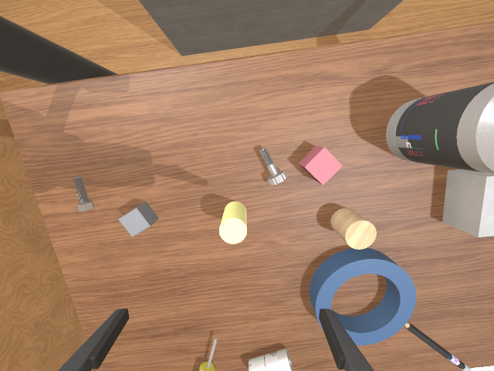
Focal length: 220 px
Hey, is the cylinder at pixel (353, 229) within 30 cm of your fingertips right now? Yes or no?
Yes
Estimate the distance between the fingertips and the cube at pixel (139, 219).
15.6 cm
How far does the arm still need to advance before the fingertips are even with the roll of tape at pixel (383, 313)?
13.0 cm
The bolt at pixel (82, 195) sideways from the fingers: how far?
Left by 16.0 cm
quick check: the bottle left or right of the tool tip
Right
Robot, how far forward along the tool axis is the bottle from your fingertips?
8.3 cm
